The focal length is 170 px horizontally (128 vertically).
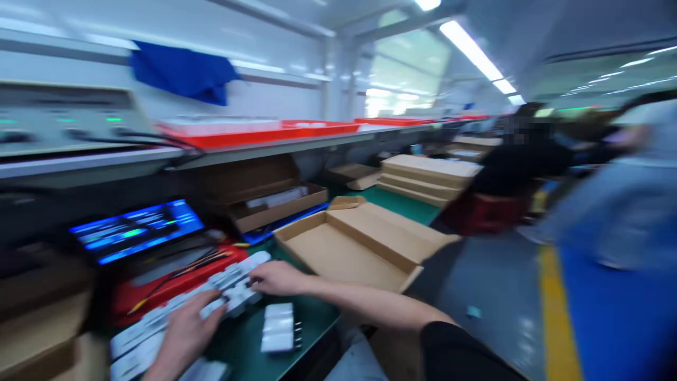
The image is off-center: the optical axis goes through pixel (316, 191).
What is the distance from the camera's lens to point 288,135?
1.650 ft

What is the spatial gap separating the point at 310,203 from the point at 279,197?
0.214 m

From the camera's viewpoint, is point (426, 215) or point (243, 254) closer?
point (243, 254)

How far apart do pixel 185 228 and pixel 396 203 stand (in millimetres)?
948

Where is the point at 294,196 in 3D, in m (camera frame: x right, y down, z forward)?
(-0.119, 0.037, 0.900)

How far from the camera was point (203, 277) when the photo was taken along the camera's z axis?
1.610 ft

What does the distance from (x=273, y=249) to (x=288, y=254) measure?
0.073m

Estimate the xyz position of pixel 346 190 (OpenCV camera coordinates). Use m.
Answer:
(0.188, -0.011, 1.068)

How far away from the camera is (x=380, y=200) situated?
94.2cm

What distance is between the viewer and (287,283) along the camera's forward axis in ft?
1.218

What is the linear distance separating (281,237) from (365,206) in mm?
448

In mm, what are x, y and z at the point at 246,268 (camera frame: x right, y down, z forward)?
(-215, 309, 511)

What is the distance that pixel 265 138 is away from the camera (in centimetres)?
46.0

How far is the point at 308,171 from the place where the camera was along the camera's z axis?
1100 millimetres

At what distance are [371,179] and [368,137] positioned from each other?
393mm

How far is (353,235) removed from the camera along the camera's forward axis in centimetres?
59.0

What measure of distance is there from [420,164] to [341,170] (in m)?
0.509

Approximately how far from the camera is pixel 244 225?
655mm

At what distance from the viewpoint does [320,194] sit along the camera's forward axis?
770mm
